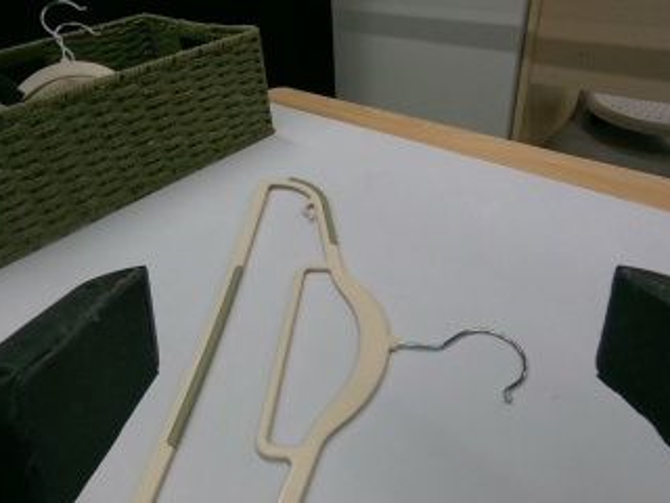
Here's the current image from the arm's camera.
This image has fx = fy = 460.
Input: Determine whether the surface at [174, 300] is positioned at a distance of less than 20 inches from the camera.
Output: Yes.
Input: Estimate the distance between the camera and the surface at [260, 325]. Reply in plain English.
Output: Its depth is about 12.3 inches.
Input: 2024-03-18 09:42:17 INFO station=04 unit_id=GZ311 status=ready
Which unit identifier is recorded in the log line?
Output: GZ311
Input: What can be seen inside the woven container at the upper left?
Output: At least one pale hanger with a metal hook is inside the woven container.
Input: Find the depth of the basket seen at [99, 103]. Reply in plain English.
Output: Around 15.7 inches.
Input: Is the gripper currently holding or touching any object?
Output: No, the gripper's jaws are open and do not appear to be holding anything.
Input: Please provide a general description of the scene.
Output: A cream-coloured clothes hanger with a metal hook lies on a white surface with a wooden edge, between two dark gripper jaws. A green woven basket stands at the upper left, with another hanger and metal hooks visible inside it. The background contains a pale panel and some light wooden furniture.
